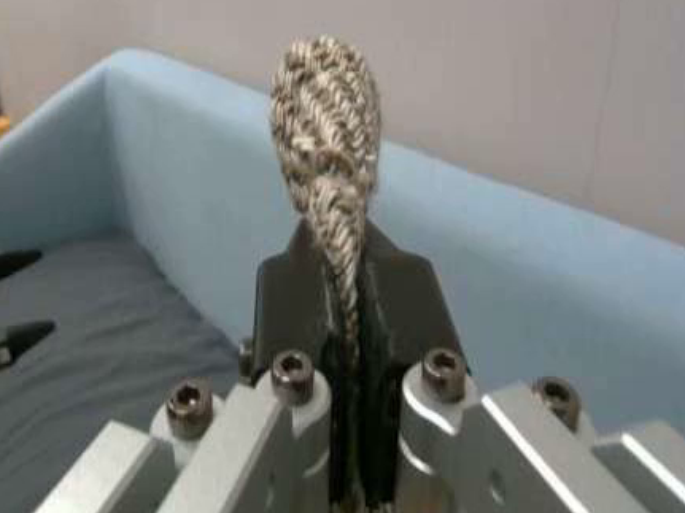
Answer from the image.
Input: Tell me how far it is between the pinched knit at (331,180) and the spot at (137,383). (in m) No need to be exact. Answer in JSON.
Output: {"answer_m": 0.9}
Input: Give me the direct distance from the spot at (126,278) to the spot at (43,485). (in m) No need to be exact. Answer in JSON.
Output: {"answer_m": 0.5}
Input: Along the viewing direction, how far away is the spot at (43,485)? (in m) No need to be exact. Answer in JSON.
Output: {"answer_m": 0.7}
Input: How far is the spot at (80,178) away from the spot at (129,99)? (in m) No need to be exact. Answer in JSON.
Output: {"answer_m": 0.2}
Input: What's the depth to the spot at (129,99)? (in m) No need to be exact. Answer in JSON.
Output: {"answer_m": 1.2}
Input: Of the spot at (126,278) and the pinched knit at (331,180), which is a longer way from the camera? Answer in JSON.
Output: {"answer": "spot at (126,278)"}
